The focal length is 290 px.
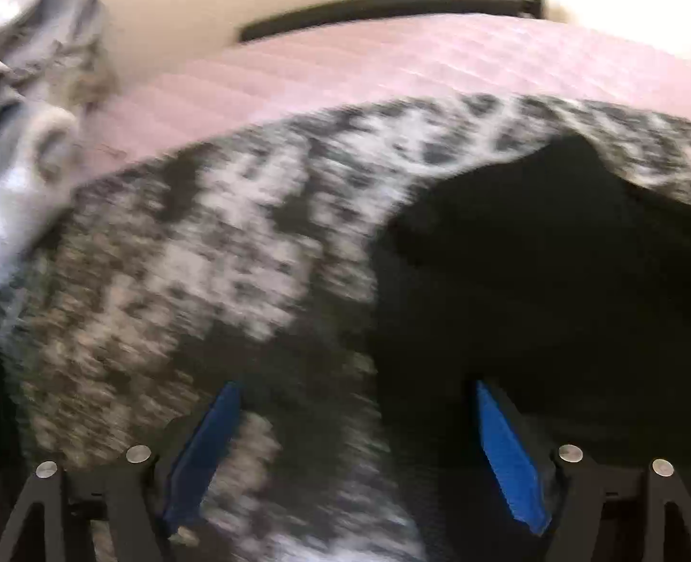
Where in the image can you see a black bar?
(392, 9)

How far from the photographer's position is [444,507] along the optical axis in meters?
0.105

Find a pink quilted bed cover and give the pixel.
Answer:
(401, 65)

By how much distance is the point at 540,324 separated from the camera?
119 millimetres

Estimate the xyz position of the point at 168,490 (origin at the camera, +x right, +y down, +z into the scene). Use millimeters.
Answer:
(-47, 55, 55)

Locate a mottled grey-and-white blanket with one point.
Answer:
(201, 246)

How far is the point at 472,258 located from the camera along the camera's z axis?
130 mm

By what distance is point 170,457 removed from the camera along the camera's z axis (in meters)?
0.066

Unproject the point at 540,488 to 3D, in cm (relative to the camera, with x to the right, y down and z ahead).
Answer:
(5.2, 5.6, 5.4)

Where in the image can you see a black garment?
(568,271)

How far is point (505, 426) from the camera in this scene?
0.082 metres

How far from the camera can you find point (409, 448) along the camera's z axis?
115 millimetres

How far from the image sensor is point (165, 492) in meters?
0.054

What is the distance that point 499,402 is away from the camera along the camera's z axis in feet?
0.312
